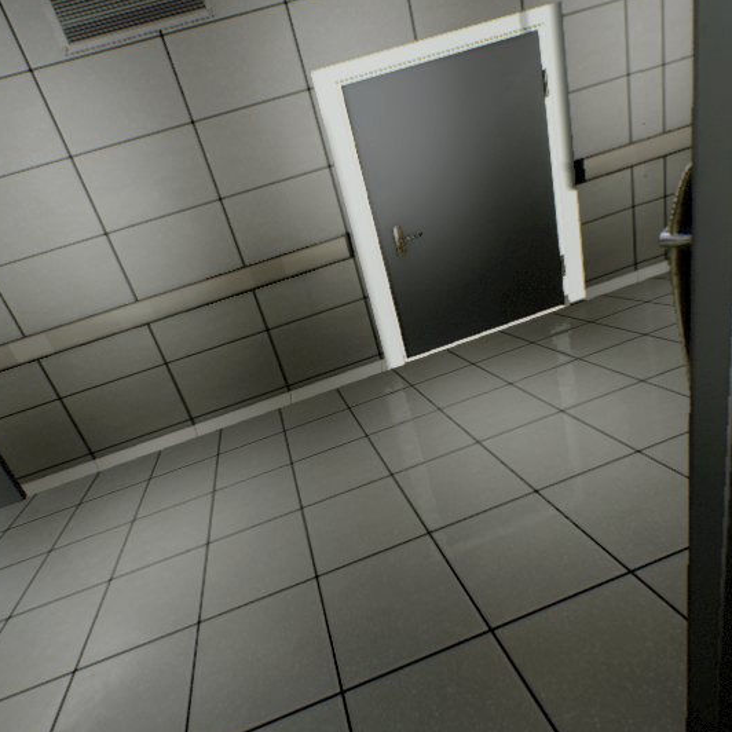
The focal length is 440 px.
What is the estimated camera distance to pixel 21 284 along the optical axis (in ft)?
9.52

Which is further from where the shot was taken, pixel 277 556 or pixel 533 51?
pixel 533 51

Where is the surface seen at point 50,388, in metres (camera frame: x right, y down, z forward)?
(-2.35, 0.17, 3.11)

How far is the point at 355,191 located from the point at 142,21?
1644 millimetres

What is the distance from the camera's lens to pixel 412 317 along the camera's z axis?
12.1 feet

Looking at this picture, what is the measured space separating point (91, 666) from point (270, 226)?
109 inches

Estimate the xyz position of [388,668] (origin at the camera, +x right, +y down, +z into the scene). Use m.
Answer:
(0.07, 0.94, 1.33)

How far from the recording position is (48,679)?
1573 mm

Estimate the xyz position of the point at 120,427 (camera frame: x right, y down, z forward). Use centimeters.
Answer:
(-194, 49, 332)

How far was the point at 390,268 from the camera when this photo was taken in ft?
11.6

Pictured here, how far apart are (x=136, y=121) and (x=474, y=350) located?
9.49 feet

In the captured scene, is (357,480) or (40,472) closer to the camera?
(357,480)

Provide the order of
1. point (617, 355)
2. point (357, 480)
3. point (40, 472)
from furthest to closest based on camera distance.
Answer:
point (40, 472)
point (617, 355)
point (357, 480)

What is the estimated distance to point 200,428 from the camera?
347 centimetres

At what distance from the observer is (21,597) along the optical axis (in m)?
2.08

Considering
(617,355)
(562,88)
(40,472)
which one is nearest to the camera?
(617,355)

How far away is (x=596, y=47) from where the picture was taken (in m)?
3.55

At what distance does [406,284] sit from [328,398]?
111 centimetres

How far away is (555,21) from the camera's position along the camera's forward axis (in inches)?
134

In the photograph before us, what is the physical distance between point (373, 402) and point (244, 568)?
1585mm

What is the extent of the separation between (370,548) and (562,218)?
321 centimetres

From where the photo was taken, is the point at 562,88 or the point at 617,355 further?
the point at 562,88

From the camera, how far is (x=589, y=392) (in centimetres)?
258
